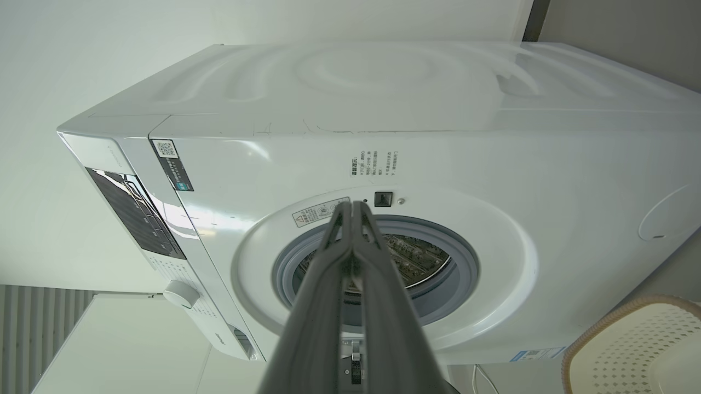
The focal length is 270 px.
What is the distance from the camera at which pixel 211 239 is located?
0.359m

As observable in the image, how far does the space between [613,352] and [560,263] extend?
0.205 meters

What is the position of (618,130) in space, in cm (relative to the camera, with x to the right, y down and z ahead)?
(27.4, -6.4, 26.2)

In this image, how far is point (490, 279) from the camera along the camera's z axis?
44.8 centimetres

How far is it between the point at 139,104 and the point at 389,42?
0.555 meters

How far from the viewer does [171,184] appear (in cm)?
30.1

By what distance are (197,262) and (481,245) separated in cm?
41.8

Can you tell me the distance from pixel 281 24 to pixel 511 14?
610mm

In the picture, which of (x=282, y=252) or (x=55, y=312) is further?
(x=55, y=312)

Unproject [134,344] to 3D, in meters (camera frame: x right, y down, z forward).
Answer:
(-0.962, 0.677, 1.165)

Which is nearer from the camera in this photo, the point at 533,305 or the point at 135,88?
the point at 135,88

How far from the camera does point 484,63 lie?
0.485 m

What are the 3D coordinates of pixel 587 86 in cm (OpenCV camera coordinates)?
(34.6, -15.6, 37.7)

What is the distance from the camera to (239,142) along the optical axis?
0.873 feet

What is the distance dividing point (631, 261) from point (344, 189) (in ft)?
1.494

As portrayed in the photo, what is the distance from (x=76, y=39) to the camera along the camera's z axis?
700mm

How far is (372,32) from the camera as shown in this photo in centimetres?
72.8

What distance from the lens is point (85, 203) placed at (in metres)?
1.020

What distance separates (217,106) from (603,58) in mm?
735

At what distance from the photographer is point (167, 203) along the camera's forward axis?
1.050 ft

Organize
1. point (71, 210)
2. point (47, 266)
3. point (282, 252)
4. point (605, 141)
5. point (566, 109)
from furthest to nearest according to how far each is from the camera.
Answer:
point (47, 266) > point (71, 210) > point (282, 252) > point (566, 109) > point (605, 141)

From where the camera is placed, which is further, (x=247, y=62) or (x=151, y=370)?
(x=151, y=370)

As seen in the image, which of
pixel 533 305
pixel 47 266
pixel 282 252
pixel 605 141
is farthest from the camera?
pixel 47 266
